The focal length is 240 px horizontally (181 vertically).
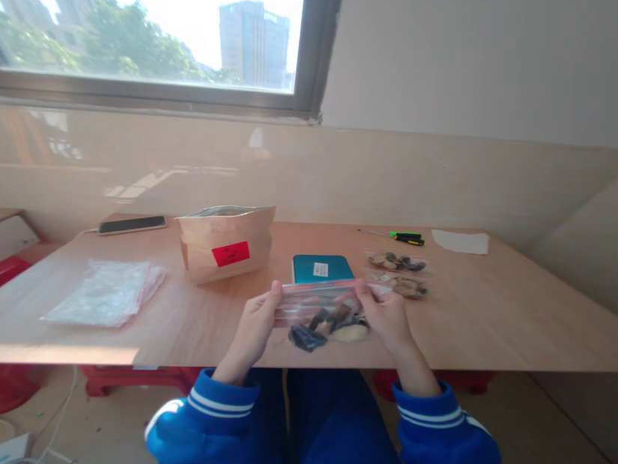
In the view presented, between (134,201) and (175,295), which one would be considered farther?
(134,201)

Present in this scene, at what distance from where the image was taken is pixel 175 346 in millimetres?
364

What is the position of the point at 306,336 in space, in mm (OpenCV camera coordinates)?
(-4, 172, 304)

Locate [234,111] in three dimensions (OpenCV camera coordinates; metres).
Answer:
(-0.180, -0.387, 0.549)

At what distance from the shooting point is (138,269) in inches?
18.99

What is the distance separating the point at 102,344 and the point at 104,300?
0.098 metres

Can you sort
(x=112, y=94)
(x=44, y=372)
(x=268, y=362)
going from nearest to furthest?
(x=268, y=362) → (x=112, y=94) → (x=44, y=372)

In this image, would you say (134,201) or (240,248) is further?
(134,201)

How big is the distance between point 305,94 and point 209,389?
70.8 centimetres

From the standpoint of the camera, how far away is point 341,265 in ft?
1.835

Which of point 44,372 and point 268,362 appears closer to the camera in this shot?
point 268,362

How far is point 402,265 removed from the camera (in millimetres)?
602

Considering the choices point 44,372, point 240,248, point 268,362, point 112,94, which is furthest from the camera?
point 44,372

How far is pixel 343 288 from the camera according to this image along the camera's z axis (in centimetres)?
34.2

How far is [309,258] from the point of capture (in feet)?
1.875

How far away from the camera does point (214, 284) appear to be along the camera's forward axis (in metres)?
0.500

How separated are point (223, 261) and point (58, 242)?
0.717m

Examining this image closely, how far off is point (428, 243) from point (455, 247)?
0.236 ft

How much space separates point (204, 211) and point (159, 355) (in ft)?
0.972

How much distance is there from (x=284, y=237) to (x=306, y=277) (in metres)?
0.241

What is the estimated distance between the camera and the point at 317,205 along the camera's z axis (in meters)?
0.802

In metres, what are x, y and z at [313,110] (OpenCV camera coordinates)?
(0.010, -0.387, 0.559)

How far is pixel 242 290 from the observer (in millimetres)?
501
